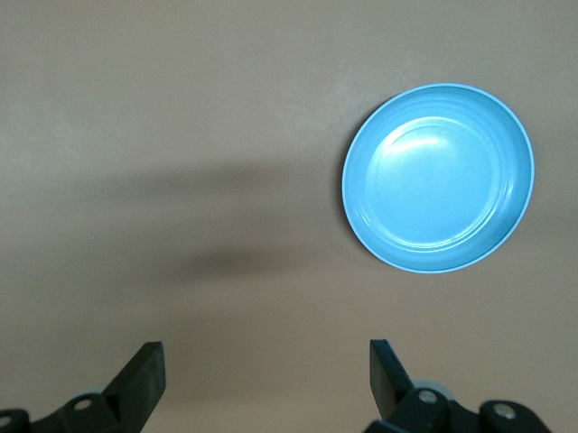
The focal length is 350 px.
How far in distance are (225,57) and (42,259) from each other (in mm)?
317

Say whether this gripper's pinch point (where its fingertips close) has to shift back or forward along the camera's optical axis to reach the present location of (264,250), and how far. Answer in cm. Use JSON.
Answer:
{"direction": "forward", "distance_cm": 23.9}

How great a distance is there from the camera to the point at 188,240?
0.402m

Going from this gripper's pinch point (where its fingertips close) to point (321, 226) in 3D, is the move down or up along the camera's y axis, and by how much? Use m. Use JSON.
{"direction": "up", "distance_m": 0.050}

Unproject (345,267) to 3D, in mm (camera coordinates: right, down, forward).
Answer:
(63, 57, 406)

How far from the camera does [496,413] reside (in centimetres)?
9.4

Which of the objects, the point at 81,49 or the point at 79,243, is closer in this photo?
the point at 81,49

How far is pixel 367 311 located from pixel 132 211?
29.8 centimetres

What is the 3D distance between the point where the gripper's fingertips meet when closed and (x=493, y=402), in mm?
94

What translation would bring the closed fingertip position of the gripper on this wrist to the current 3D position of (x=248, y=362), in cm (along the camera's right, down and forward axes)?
(-4.2, 12.1, 27.1)

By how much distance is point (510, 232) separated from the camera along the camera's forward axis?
365 millimetres

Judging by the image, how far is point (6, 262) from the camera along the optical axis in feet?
1.354

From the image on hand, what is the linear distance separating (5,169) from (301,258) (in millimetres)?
348

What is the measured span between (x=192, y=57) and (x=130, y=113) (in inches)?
3.55

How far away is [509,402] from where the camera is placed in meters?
0.097

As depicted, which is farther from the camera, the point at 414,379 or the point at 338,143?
the point at 414,379

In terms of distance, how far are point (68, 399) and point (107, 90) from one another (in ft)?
1.289

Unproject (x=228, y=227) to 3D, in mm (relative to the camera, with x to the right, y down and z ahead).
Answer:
(-70, 11, 398)

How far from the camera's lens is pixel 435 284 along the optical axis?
408mm

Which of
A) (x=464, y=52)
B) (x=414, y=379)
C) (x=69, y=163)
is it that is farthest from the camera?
(x=414, y=379)

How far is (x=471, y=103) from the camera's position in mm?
351

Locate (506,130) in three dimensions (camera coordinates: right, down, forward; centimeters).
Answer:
(22.0, -9.0, 35.5)

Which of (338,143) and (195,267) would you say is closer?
(338,143)

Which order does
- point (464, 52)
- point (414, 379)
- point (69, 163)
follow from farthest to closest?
1. point (414, 379)
2. point (69, 163)
3. point (464, 52)

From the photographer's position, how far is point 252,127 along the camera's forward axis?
14.74 inches

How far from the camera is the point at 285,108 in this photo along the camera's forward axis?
1.213ft

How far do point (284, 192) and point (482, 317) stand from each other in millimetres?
280
